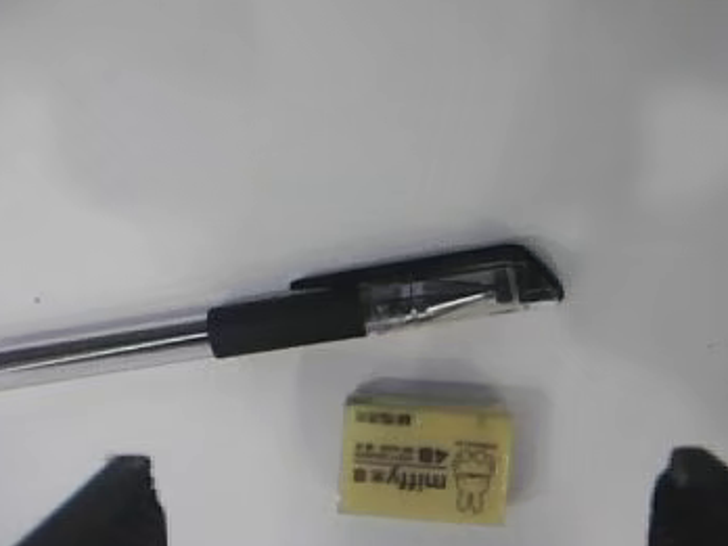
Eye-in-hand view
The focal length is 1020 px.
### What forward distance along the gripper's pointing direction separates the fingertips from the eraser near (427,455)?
Something like 6.2 centimetres.

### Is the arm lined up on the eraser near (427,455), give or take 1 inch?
No.

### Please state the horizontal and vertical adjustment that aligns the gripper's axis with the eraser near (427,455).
Move 0.6 centimetres to the right and 3.9 centimetres down.

